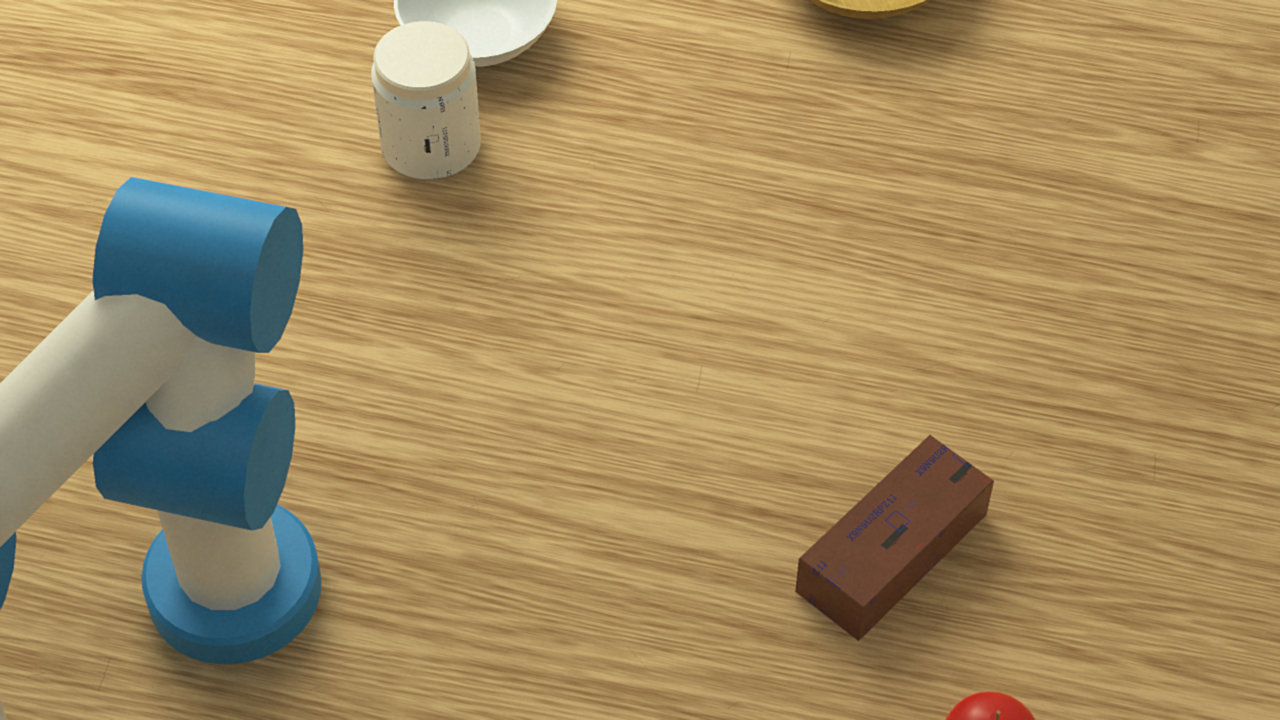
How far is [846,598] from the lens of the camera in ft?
5.445

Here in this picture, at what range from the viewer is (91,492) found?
5.793 feet

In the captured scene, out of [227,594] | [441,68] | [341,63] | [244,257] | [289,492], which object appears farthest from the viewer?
[341,63]

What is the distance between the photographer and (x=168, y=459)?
151.4 centimetres

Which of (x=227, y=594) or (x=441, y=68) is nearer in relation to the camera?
(x=227, y=594)

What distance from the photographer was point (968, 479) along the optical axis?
171.6 cm

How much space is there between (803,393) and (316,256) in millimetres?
421

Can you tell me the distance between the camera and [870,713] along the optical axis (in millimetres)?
1653

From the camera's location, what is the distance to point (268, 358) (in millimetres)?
1843

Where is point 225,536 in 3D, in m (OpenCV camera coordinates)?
(-0.286, 0.122, 1.590)

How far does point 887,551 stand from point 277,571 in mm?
445

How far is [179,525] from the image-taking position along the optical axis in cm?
157.9

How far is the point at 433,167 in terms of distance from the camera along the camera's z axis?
1.938 meters

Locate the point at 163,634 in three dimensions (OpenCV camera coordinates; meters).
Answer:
(-0.346, 0.200, 1.675)

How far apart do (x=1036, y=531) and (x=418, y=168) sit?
60.0 cm

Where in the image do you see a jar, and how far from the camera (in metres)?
(426, 100), 1.880 metres

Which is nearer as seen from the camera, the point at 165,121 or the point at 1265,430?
the point at 1265,430

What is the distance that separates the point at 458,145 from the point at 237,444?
0.497 metres
